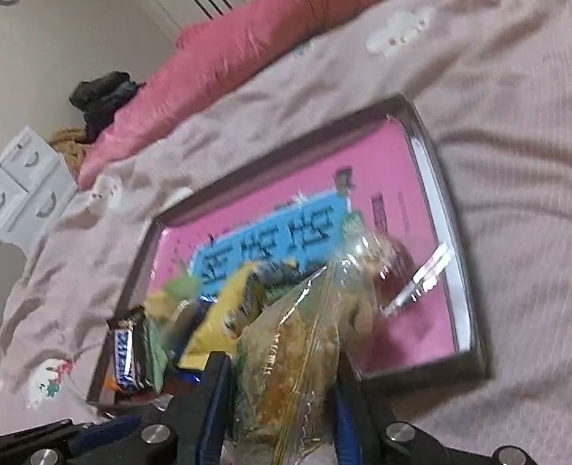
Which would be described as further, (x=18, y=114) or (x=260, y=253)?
(x=18, y=114)

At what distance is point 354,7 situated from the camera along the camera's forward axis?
0.607m

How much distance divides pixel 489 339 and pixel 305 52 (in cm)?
46.4

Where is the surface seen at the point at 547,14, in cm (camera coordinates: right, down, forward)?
(25.6, -22.2, 25.7)

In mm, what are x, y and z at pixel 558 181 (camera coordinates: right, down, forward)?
(161, -34, 179)

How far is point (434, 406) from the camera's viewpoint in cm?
14.7

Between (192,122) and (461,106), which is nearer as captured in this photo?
(461,106)

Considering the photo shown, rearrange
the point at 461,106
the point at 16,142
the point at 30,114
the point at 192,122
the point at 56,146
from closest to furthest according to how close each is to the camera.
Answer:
1. the point at 461,106
2. the point at 192,122
3. the point at 16,142
4. the point at 56,146
5. the point at 30,114

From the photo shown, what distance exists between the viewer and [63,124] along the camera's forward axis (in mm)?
1958

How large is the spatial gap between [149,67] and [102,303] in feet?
9.466

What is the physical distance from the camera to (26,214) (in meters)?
1.333

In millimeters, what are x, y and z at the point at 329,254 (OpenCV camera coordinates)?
(30, 15, 255)

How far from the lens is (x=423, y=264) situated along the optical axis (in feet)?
0.650

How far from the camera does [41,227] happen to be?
137.7 centimetres

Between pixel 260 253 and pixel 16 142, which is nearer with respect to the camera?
pixel 260 253

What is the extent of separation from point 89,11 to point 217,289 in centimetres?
306.2

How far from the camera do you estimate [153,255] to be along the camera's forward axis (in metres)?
0.392

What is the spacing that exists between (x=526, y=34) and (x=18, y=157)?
5.874 feet

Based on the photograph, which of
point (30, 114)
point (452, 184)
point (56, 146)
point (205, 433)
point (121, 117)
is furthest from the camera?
point (30, 114)

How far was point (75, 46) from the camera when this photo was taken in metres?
2.122

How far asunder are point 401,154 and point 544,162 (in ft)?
0.358

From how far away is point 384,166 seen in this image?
0.275m

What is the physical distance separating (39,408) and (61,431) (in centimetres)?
27.3
